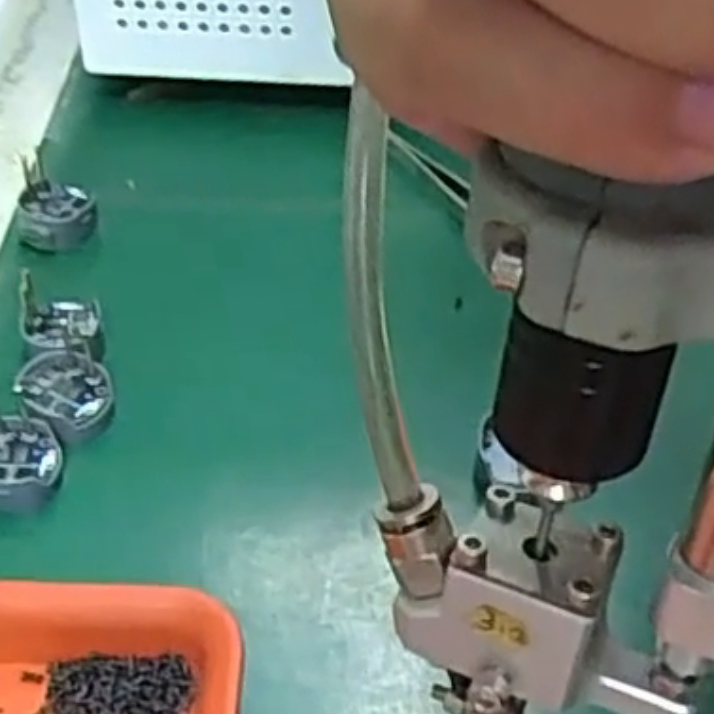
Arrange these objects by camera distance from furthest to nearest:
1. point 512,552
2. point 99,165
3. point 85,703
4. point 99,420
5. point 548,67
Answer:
point 99,165 → point 99,420 → point 85,703 → point 512,552 → point 548,67

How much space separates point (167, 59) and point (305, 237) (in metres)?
0.103

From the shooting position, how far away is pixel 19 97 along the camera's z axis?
47.7cm

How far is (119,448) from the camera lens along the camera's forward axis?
330 mm

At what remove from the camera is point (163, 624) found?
0.878ft

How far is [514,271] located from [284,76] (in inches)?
13.06

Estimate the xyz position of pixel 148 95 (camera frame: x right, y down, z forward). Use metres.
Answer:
(-0.084, -0.105, 0.459)

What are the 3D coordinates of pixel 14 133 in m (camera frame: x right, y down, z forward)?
(-0.138, -0.090, 0.456)

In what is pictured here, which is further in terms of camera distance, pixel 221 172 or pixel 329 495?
pixel 221 172

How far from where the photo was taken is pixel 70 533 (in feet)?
1.016

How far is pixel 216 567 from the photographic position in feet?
0.996

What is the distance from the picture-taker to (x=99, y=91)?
1.511 ft

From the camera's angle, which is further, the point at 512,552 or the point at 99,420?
the point at 99,420

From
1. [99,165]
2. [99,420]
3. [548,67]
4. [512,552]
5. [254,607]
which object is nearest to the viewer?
[548,67]

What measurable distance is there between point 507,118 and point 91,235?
0.298 metres

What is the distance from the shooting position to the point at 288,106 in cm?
45.5

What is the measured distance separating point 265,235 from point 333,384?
0.078m

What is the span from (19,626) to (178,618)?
0.129ft

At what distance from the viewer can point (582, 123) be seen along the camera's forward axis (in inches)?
4.66

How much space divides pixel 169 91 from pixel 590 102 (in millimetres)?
364

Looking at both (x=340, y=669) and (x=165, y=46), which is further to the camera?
(x=165, y=46)

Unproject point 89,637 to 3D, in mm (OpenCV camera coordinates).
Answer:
(-65, 68, 269)

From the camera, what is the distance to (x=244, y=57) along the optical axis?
445mm
